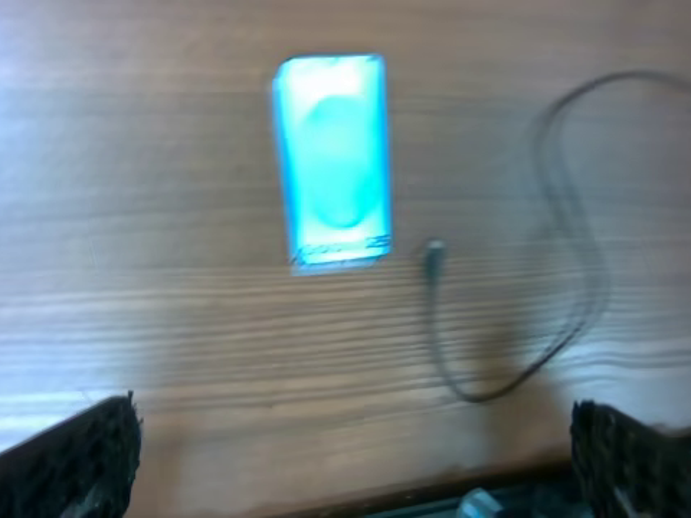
For the phone, the width is 3 inches.
Measured from the camera, the phone is 13 inches away.
The overall length of the phone works out to 6 inches.
